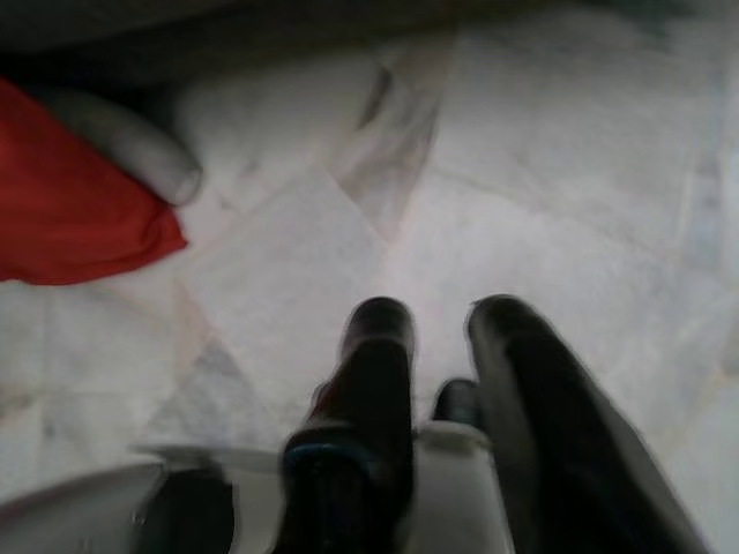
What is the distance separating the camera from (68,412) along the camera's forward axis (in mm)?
800

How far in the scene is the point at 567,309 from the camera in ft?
1.883

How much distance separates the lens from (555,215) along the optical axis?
23.22 inches

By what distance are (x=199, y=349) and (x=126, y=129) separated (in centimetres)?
35.5

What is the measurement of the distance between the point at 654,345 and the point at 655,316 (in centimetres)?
3.4

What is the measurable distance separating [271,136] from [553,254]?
1.514ft

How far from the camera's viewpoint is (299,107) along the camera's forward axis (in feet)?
2.417

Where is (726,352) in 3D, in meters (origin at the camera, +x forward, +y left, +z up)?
(0.524, -0.409, -0.093)

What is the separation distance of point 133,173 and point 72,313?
298 millimetres

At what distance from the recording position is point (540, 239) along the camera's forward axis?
0.592 meters

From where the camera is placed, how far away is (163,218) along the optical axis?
2.392 ft

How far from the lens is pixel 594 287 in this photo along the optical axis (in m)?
0.569

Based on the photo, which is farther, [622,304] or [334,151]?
[334,151]

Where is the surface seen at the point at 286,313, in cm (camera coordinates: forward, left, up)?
(67.5, 11.7, -6.1)

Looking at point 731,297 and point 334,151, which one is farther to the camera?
point 334,151

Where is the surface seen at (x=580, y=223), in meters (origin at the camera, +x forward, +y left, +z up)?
(0.581, -0.266, 0.060)

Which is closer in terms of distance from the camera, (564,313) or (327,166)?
(564,313)

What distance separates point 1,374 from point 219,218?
52.9 cm

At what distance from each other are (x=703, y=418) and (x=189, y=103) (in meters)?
0.883

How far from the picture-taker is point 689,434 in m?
0.525

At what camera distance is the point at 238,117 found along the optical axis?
0.777 m
